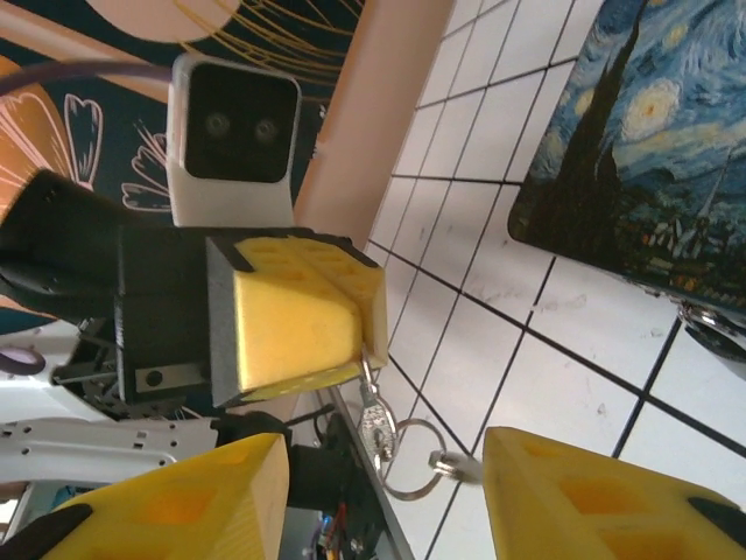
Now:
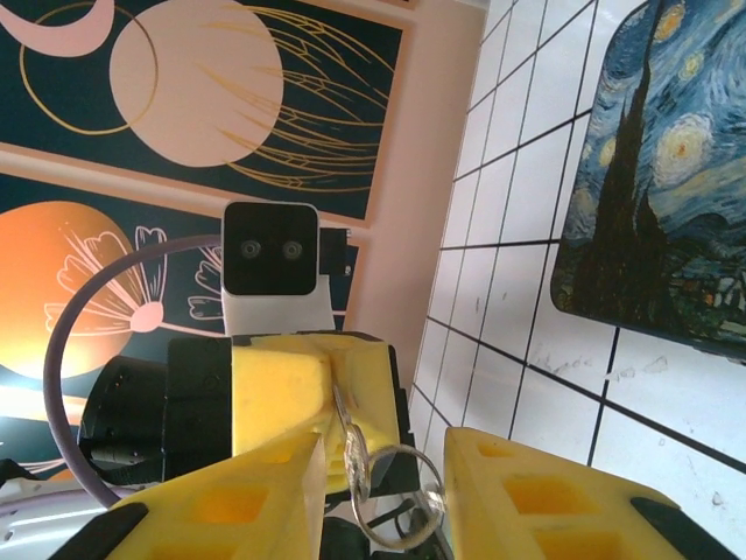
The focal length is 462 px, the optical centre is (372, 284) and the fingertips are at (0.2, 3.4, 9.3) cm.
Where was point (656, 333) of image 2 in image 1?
[596, 263]
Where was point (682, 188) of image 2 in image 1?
[643, 144]
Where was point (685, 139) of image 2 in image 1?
[656, 101]
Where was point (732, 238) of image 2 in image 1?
[674, 191]
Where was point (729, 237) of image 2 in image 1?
[672, 190]
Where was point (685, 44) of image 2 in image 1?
[675, 13]
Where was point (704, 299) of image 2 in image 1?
[641, 238]
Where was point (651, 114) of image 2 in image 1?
[630, 73]
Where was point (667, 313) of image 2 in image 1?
[608, 247]
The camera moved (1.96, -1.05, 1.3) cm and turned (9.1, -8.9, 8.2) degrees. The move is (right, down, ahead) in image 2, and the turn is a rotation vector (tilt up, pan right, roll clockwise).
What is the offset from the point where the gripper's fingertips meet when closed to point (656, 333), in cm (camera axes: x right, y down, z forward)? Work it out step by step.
Match in image 1: (596, 263)
Lens distortion: small
Corrected for the turn = (596, 263) rotated by (-9.1, 8.9, -8.2) degrees = (692, 298)
Shift in x = 692 - 656 = 36 px
Pixels from centre = 692 - 372 = 320 px
Depth = (focal length * move right - pixels from centre * move ahead) / shift = (462 * 1.96 - 320 * 1.3) / 36 = (905.52 - 416) / 36 = 489.52 / 36 = 13.6 cm
Right of the camera = (x - centre x) * depth / focal length = (656 - 372) * 13.6 / 462 = 8.4 cm
Down from the camera = (y - centre y) * depth / focal length = (333 - 284) * 13.6 / 462 = 1.4 cm
From the fingertips = (right, down, depth) - fingertips = (8.4, 1.4, 13.6) - (0.2, 3.4, 9.3) = (8.2, -2.0, 4.3) cm
Would closing now pinch that exact spot? no
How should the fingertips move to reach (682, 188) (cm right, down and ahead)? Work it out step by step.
Match in image 1: (643, 144)
Lens distortion: small
Corrected for the turn = (643, 144) rotated by (-9.1, 8.9, -8.2) degrees = (715, 166)
Shift in x = 715 - 682 = 33 px
Pixels from centre = 715 - 372 = 343 px
Depth = (focal length * move right - pixels from centre * move ahead) / shift = (462 * 1.96 - 343 * 1.3) / 33 = (905.52 - 445.9) / 33 = 459.62 / 33 = 13.9 cm
Right of the camera = (x - centre x) * depth / focal length = (682 - 372) * 13.9 / 462 = 9.3 cm
Down from the camera = (y - centre y) * depth / focal length = (188 - 284) * 13.9 / 462 = -2.9 cm
From the fingertips = (right, down, depth) - fingertips = (9.3, -2.9, 13.9) - (0.2, 3.4, 9.3) = (9.1, -6.3, 4.6) cm
Would closing now pinch that exact spot? no
